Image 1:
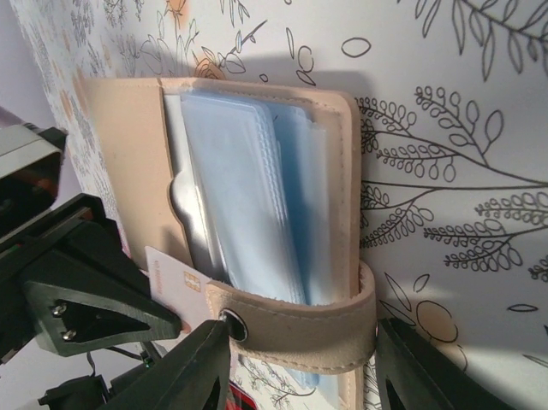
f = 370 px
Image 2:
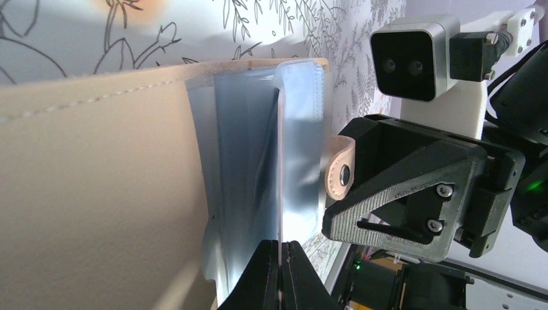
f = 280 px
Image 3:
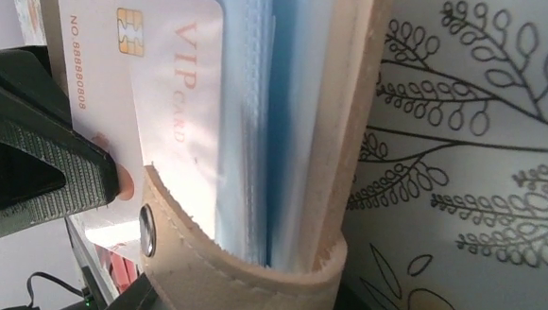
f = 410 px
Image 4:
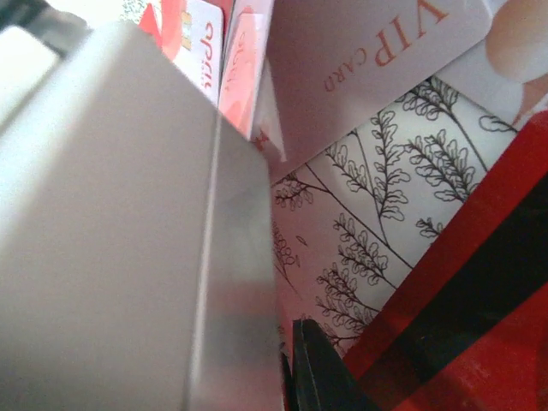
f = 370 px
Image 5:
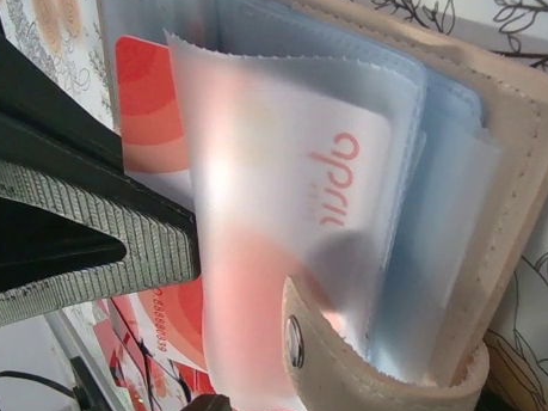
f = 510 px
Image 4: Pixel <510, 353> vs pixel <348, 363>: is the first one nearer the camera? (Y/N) Y.
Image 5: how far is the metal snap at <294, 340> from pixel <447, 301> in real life Straight line: 2.9 cm.
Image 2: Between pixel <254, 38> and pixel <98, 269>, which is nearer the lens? Pixel <98, 269> is in front.
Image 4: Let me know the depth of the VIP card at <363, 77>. It's about 7.6 cm away.
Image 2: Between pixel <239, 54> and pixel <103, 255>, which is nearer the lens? Pixel <103, 255> is closer to the camera.
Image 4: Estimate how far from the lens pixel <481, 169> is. Close to 6.2 cm.
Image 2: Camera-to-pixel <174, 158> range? I'd say 7.8 cm.
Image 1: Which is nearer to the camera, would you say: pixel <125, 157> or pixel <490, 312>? Pixel <490, 312>, it seems.
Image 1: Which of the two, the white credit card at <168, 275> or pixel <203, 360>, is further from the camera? The white credit card at <168, 275> is the more distant one.
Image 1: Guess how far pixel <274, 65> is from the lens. The camera is 9.8 cm from pixel <274, 65>.
